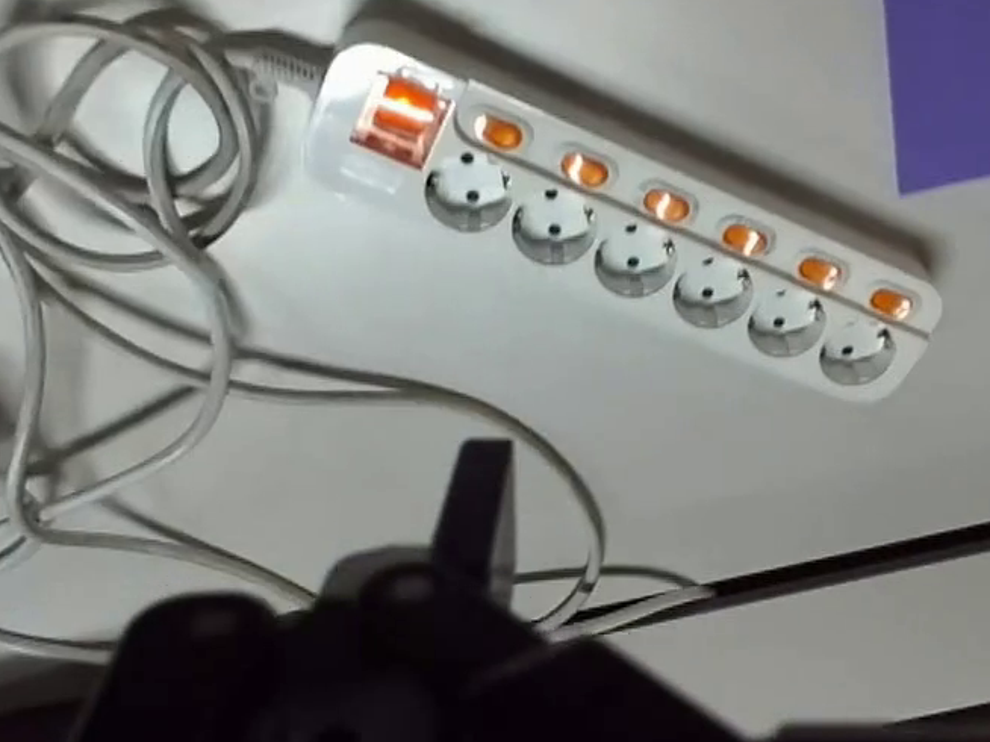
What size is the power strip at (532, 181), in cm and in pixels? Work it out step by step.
Real span ≈ 30.7 cm
Edges: (320, 92), (925, 347)
Apparent span = √((925 − 320)² + (347 − 92)²) = 657 px
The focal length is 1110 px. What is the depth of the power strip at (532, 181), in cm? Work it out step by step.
Depth = focal length × real span / apparent span = 1110 × 30.7 / 657 = 51.9 cm
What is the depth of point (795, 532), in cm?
67.2
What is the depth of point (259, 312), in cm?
56.2
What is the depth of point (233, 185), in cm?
51.6
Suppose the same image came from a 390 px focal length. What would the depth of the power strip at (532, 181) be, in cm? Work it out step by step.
Depth = focal length × real span / apparent span = 390 × 30.7 / 657 = 18.2 cm
